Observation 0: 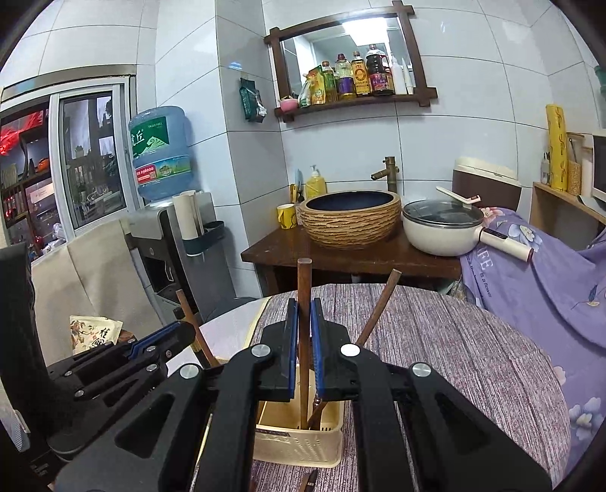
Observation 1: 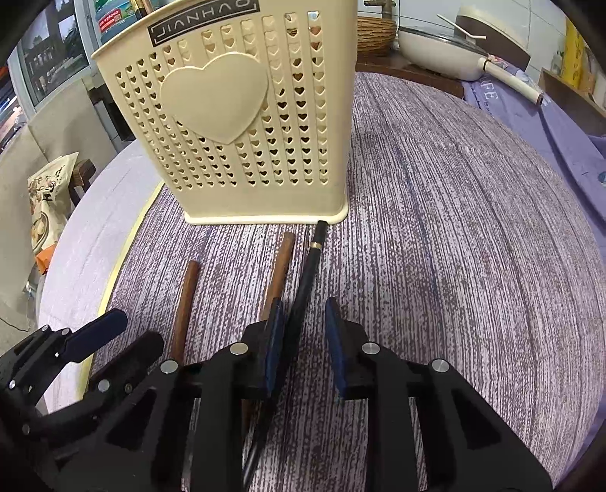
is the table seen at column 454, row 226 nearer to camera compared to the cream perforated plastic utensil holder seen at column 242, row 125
no
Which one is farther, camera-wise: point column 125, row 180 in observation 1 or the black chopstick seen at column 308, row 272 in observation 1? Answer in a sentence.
Depth comparison of point column 125, row 180 in observation 1 and the black chopstick seen at column 308, row 272 in observation 1: the farther is point column 125, row 180 in observation 1.
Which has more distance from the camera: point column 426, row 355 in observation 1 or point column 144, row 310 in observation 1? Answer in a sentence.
Seen from the camera, of point column 144, row 310 in observation 1 and point column 426, row 355 in observation 1 the further one is point column 144, row 310 in observation 1.
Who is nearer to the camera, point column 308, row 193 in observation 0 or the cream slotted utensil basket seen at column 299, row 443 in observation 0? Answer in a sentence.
Checking point column 308, row 193 in observation 0 against the cream slotted utensil basket seen at column 299, row 443 in observation 0, the one with less depth is the cream slotted utensil basket seen at column 299, row 443 in observation 0.
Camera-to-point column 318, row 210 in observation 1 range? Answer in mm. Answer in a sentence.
The distance between the lens and point column 318, row 210 in observation 1 is 157 millimetres.
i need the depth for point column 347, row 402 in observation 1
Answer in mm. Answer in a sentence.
Relative to the camera, point column 347, row 402 in observation 1 sits at a depth of 98 millimetres.
